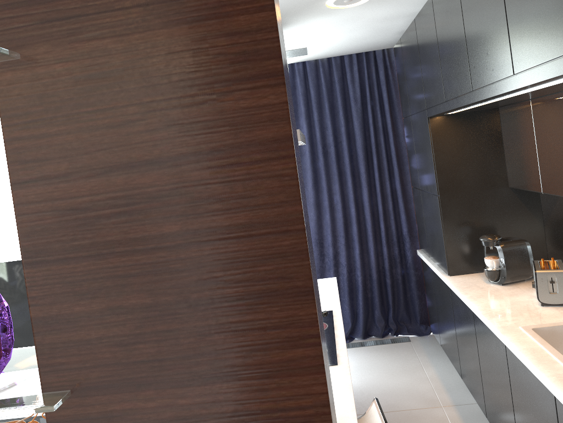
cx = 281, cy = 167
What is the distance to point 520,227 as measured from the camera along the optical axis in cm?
331

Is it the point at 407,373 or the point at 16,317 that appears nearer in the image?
the point at 16,317

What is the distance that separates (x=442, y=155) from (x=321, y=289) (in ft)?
4.14

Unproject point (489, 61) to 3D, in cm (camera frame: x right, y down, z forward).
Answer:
(89, -45, 208)

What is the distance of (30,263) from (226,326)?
0.65 ft

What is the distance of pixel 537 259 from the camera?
130 inches

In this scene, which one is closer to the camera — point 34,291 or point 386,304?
point 34,291

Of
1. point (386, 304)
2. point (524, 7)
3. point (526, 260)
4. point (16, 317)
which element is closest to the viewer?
point (524, 7)

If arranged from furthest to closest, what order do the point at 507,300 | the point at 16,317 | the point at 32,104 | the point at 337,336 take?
the point at 16,317 > the point at 507,300 > the point at 337,336 > the point at 32,104

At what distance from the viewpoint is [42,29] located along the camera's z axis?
1.50 ft

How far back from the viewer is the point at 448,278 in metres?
3.30

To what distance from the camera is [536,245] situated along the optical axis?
3306 millimetres

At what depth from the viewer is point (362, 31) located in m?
3.50

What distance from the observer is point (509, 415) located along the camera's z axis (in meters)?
2.45

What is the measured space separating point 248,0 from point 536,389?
2.24 metres

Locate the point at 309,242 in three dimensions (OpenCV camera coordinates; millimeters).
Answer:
(27, 73, 476)

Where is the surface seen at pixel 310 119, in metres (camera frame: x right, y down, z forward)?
(0.27, -0.44, 4.41)

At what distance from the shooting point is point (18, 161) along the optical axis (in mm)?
463

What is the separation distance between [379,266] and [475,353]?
1.53 m

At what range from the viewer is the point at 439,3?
2.69m

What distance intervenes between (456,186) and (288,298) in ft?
10.2

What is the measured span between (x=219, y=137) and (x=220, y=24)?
0.10m
